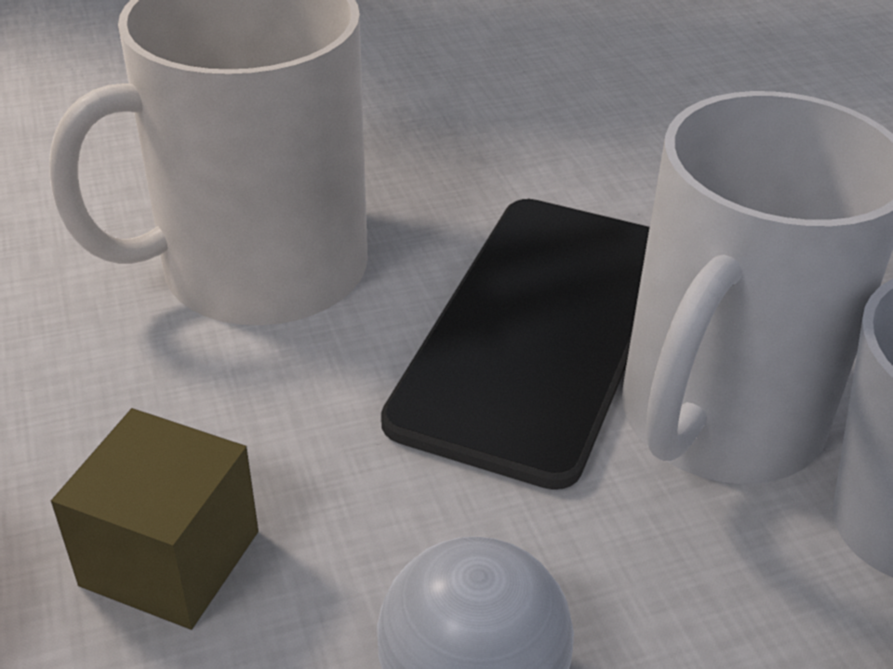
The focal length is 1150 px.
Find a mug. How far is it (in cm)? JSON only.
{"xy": [766, 276], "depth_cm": 34.3}
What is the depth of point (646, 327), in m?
0.393
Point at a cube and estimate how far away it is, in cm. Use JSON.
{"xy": [158, 517], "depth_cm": 33.4}
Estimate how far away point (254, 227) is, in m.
0.429
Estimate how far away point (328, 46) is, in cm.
40.2
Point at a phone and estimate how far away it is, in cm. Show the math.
Location: (526, 347)
Opposite edges: (447, 303), (622, 375)
Size in the image = √((622 - 447)² + (375 - 303)²) = 189 px
Physical size ≈ 7.6 cm
Distance = focal length × physical size / size in the image = 1150 × 7.6 / 189 = 46.2 cm
